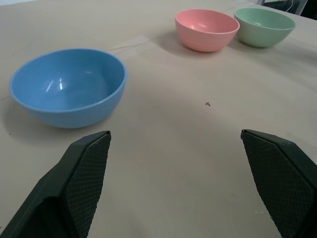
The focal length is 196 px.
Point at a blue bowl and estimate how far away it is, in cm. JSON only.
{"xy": [69, 84], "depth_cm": 28.7}
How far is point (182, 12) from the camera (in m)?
0.425
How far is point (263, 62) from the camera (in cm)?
39.6
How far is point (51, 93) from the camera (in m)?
0.272
